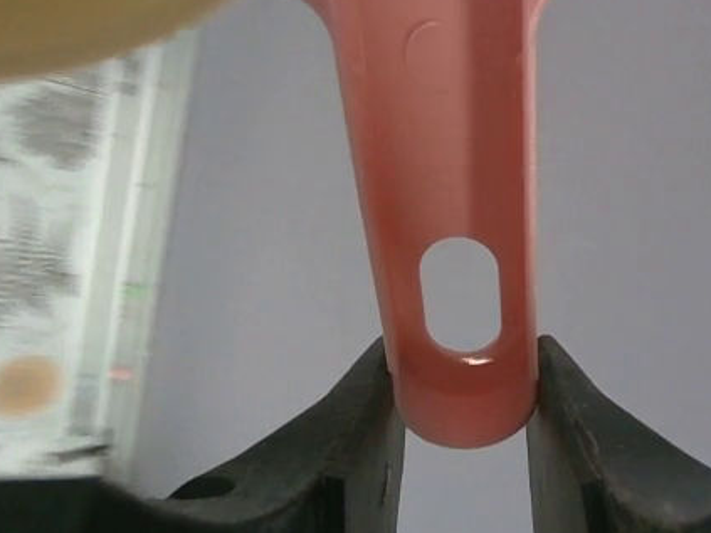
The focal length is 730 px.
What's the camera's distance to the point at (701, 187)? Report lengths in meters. 0.261 m from the camera.
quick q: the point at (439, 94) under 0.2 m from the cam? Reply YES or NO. YES.
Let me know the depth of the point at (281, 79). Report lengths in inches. That's 17.4 in.
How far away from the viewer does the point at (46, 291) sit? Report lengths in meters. It's 0.467 m away.
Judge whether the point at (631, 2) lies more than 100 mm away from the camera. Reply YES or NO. YES.
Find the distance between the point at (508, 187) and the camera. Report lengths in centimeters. The depth is 10.0 cm.
